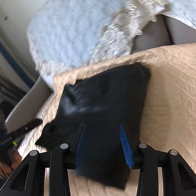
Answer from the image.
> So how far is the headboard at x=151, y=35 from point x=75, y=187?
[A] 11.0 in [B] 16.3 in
[B]
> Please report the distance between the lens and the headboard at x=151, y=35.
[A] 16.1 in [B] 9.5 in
[B]
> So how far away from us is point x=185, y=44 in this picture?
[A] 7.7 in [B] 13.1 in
[A]
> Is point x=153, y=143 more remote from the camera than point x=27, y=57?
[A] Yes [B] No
[B]
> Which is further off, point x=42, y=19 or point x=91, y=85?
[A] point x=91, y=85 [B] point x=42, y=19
[B]
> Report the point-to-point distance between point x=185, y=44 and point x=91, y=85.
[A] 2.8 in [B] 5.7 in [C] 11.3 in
[C]
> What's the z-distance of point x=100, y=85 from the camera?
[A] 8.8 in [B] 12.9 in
[A]
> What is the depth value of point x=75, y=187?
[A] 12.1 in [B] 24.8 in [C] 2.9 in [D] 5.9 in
[D]
